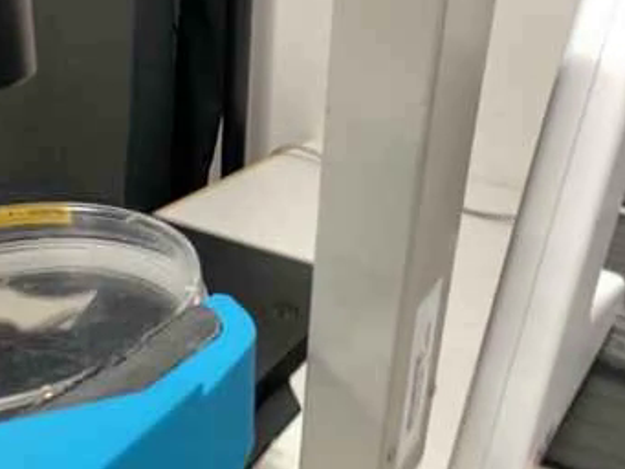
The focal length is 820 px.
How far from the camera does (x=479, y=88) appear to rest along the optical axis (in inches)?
7.20

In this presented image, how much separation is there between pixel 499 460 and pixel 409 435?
0.091ft

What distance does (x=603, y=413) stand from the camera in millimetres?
273

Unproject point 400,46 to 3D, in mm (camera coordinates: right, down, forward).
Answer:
(16, -35, 153)

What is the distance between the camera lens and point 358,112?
0.527 feet

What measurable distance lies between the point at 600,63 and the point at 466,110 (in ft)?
0.14

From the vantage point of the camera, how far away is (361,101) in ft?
0.52

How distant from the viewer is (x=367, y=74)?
15.7 cm

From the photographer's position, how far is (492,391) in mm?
216

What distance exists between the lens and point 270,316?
0.26 meters

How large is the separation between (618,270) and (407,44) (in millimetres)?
267

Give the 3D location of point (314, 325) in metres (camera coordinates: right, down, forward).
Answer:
(0.000, 0.020, 0.184)

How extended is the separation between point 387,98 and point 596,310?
0.15 meters

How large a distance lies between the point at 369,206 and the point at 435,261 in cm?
2.8

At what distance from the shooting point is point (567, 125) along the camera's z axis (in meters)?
0.20

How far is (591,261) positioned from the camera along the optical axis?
8.48 inches

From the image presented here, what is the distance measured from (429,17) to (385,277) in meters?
0.05

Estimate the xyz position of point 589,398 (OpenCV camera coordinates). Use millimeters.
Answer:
(94, 56, 280)
